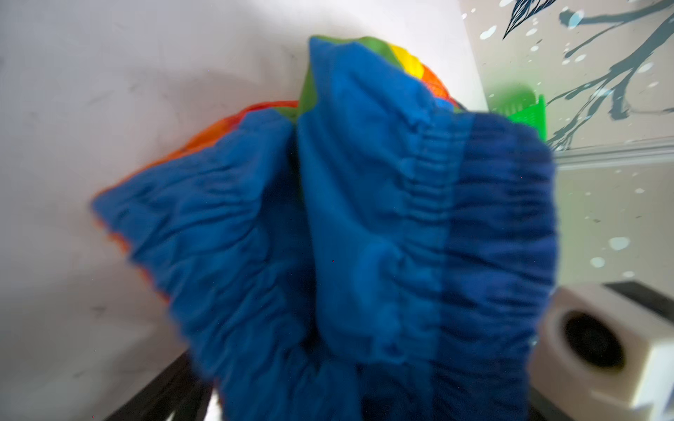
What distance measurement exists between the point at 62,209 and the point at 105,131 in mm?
27

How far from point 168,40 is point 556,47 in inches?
25.95

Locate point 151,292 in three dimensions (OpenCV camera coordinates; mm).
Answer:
(-70, 31, 90)

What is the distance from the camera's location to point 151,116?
8.9 centimetres

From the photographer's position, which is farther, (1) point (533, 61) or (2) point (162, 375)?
(1) point (533, 61)

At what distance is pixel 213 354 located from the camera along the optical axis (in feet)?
0.207

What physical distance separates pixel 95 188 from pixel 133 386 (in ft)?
0.222

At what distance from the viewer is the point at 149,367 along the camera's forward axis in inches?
3.53

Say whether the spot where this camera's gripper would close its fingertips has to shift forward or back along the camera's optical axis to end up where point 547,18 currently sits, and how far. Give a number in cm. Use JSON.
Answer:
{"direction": "forward", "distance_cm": 33.0}

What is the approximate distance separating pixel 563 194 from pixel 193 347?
92.2 cm

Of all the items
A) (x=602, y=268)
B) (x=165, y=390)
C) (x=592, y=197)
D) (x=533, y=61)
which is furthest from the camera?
(x=592, y=197)

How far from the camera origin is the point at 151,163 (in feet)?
0.295

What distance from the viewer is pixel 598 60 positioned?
46.4cm

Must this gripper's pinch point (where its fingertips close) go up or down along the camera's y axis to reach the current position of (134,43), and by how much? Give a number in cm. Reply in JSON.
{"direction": "up", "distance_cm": 10.6}

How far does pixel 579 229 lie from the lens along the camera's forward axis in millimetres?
626

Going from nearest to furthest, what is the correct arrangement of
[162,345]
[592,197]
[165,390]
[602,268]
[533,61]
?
[165,390] < [162,345] < [533,61] < [602,268] < [592,197]

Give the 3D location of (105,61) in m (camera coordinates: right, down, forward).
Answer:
(-0.078, -0.046, 0.080)

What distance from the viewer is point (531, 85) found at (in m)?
0.541

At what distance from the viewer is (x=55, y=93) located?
7.2cm

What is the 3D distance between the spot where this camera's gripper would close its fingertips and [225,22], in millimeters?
141

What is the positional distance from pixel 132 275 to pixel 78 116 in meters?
0.052

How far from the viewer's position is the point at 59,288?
0.073 meters

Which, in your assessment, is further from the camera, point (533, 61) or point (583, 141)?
point (583, 141)

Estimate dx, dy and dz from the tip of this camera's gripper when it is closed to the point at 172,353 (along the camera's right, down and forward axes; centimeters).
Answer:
(-6.5, 0.5, 0.1)

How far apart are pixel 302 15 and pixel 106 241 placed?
0.483 ft

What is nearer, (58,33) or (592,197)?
(58,33)

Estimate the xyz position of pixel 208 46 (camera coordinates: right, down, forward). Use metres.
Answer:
(-0.056, -0.066, 0.104)
